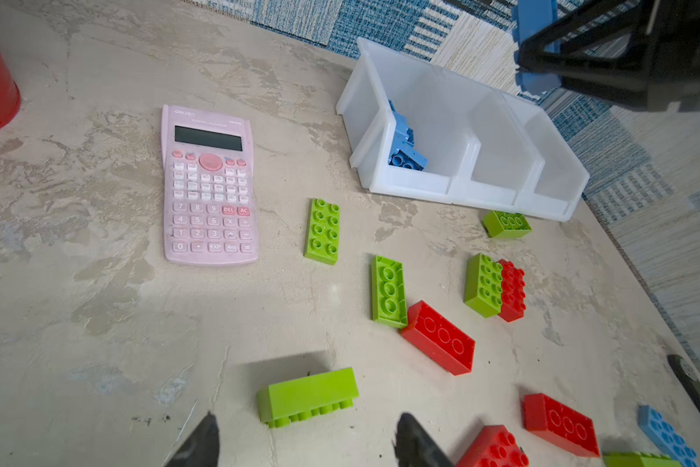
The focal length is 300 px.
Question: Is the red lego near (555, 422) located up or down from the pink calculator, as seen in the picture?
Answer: Down.

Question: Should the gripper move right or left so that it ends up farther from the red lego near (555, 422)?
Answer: Left.

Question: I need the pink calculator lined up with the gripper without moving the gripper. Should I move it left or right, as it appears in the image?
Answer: Right.

